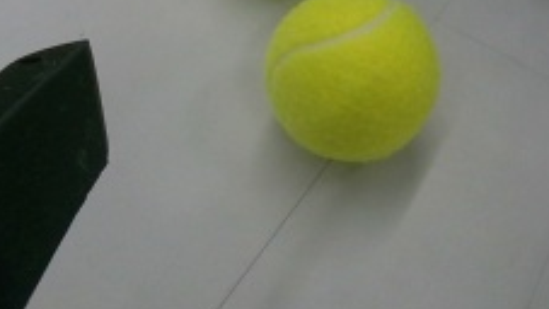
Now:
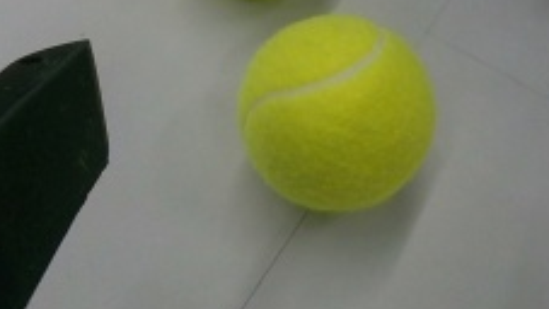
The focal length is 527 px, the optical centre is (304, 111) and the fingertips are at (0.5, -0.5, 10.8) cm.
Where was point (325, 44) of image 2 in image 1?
[342, 7]
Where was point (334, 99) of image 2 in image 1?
[350, 50]
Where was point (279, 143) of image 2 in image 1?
[301, 90]
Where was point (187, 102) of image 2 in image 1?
[217, 73]
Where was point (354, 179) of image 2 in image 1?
[367, 124]
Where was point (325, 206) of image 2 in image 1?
[340, 153]
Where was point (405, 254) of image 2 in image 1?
[412, 207]
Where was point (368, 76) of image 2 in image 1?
[380, 32]
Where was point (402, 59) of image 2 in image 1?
[410, 22]
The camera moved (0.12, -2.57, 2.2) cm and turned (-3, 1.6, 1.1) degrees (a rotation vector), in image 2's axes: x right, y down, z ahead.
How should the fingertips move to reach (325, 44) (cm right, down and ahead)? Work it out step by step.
Match in image 1: (342, 7)
Lens distortion: small
Without the rotation = (342, 7) rotated by (3, -1.6, -1.1) degrees = (325, -22)
Disparity in y = -22 - 44 = -66 px
Pixels from centre = -22 - 111 = -133 px
Depth = (focal length * move down - pixels from centre * move ahead) / disparity = (527 * (-2.57) - (-133) * 2.2) / (-66) = (-1354.39 - (-292.6)) / (-66) = -1061.79 / (-66) = 16.1 cm
Right of the camera = (x - centre x) * depth / focal length = (325 - 304) * 16.1 / 527 = 0.6 cm
Down from the camera = (y - centre y) * depth / focal length = (44 - 111) * 16.1 / 527 = -2.0 cm
Offset = (right, down, depth) - fingertips = (0.6, -2.0, 16.1) - (0.5, -0.5, 10.8) = (0.1, -1.5, 5.3) cm
Between the fingers? no
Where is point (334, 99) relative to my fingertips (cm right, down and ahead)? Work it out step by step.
Match in image 1: (350, 50)
Lens distortion: small
Without the rotation = (350, 50) rotated by (3, -1.6, -1.1) degrees = (334, 21)
Disparity in y = 21 - 99 = -78 px
Pixels from centre = 21 - 111 = -90 px
Depth = (focal length * move down - pixels from centre * move ahead) / disparity = (527 * (-2.57) - (-90) * 2.2) / (-78) = (-1354.39 - (-198)) / (-78) = -1156.39 / (-78) = 14.8 cm
Right of the camera = (x - centre x) * depth / focal length = (334 - 304) * 14.8 / 527 = 0.8 cm
Down from the camera = (y - centre y) * depth / focal length = (99 - 111) * 14.8 / 527 = -0.3 cm
Offset = (right, down, depth) - fingertips = (0.8, -0.3, 14.8) - (0.5, -0.5, 10.8) = (0.3, 0.2, 4.0) cm
Between the fingers? no
